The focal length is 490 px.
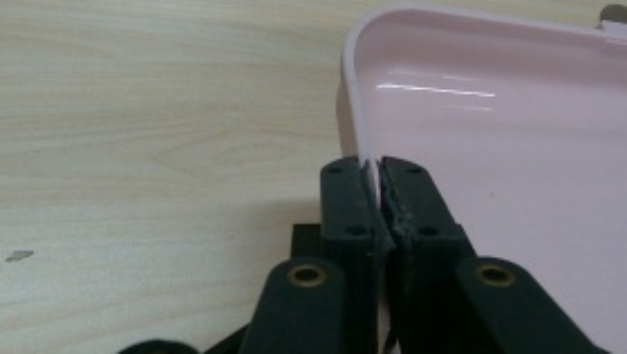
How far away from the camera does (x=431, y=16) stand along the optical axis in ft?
0.53

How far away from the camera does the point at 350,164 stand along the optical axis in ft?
0.36

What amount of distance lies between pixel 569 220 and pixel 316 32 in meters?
0.16

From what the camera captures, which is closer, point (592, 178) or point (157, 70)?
point (592, 178)

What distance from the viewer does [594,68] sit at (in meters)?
0.19

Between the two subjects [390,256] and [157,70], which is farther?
[157,70]

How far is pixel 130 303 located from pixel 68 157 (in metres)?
0.07

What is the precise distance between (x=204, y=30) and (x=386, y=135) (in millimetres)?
120

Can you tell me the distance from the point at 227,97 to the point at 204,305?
0.314 ft

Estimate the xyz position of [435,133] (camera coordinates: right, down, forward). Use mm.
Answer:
(45, -16, 179)

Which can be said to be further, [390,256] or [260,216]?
[260,216]

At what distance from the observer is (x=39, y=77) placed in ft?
0.70

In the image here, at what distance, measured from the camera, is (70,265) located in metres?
0.19

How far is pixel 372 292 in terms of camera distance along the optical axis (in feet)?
0.26

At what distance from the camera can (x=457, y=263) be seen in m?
0.08

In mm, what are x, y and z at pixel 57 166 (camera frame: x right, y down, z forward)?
(-105, -4, 202)

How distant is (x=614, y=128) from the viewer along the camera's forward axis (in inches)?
7.74

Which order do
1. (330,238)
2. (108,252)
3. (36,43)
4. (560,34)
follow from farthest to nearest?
(36,43)
(108,252)
(560,34)
(330,238)

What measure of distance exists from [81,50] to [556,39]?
7.91 inches

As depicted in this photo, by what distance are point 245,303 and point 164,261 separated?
3.7 centimetres

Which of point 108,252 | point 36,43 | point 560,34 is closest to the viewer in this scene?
point 560,34

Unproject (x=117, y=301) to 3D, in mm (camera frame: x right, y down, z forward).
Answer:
(-75, 48, 190)

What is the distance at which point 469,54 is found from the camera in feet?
0.58
